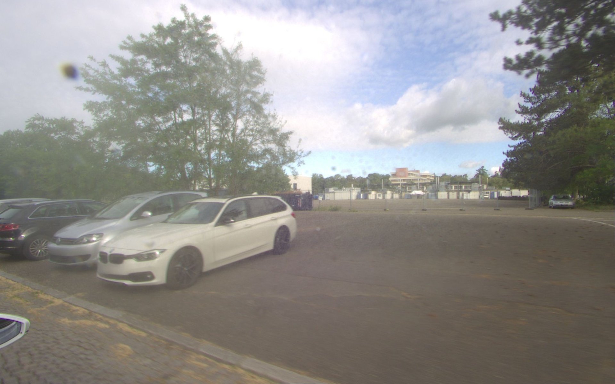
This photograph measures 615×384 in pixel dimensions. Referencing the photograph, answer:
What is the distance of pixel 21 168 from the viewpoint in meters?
59.9

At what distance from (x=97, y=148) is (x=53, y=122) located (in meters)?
2.32

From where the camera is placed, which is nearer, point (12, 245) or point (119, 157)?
point (12, 245)

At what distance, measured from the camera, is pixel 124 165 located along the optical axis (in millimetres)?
13832

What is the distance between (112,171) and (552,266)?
17.8 m

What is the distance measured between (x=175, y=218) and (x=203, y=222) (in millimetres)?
871

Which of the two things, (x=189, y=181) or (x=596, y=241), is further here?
(x=189, y=181)

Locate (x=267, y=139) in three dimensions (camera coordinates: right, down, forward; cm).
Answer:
(-258, -361, 2023)

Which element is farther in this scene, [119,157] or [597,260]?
[119,157]

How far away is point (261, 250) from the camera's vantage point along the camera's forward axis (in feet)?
22.9

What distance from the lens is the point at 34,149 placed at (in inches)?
2509

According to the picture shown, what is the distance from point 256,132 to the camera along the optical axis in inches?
775

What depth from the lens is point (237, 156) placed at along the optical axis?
15.8 metres

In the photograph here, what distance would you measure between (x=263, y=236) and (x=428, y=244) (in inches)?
171

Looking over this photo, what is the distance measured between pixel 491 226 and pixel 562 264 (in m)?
5.97

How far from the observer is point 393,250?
303 inches

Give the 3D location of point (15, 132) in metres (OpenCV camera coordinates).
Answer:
(-70.61, -15.04, 75.91)

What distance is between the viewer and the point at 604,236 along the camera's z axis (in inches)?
352

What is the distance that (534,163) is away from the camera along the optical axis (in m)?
35.5

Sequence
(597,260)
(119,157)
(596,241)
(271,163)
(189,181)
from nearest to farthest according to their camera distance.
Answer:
(597,260) < (596,241) < (119,157) < (189,181) < (271,163)

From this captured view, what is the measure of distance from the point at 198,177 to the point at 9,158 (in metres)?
68.5

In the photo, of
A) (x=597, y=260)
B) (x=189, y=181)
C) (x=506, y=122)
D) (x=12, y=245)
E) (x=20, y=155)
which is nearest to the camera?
(x=597, y=260)

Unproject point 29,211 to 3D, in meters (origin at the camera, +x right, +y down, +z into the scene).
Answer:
(-6.91, 0.33, 7.81)
